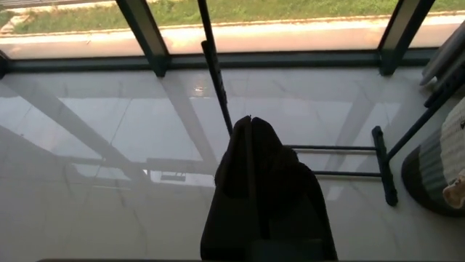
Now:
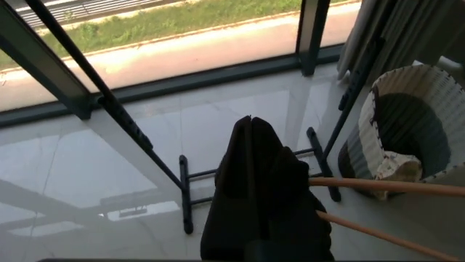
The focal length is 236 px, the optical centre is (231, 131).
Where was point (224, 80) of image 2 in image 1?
[295, 64]
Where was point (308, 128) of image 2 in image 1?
[375, 126]
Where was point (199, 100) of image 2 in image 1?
[267, 78]
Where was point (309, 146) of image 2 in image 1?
[371, 145]
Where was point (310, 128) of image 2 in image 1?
[377, 127]
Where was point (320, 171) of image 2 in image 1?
[378, 171]
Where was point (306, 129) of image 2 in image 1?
[373, 127]
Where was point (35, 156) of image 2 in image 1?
[114, 100]
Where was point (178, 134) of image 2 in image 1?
[241, 106]
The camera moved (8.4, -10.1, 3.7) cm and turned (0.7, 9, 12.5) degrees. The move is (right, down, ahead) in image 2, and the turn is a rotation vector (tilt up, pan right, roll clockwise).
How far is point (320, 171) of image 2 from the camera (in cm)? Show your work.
In image 1: (378, 171)
Lens distortion: small
Without the rotation = (378, 171) rotated by (-0.7, -9, -12.5) degrees = (336, 144)
Disparity in y = 144 - 171 = -27 px
Pixels from centre = 144 - 131 = 13 px
Depth = (focal length · move down - pixels from centre · move ahead) / disparity = (236 · (-10.1) - 13 · 3.7) / (-27) = (-2383.6 - 48.1) / (-27) = -2431.7 / (-27) = 90.1 cm
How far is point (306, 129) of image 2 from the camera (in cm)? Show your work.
In image 1: (373, 127)
Lens distortion: small
Without the rotation = (373, 127) rotated by (-0.7, -9, -12.5) degrees = (323, 106)
Disparity in y = 106 - 129 = -23 px
Pixels from centre = 106 - 131 = -25 px
Depth = (focal length · move down - pixels from centre · move ahead) / disparity = (236 · (-10.1) - (-25) · 3.7) / (-23) = (-2383.6 - (-92.5)) / (-23) = -2291.1 / (-23) = 99.6 cm
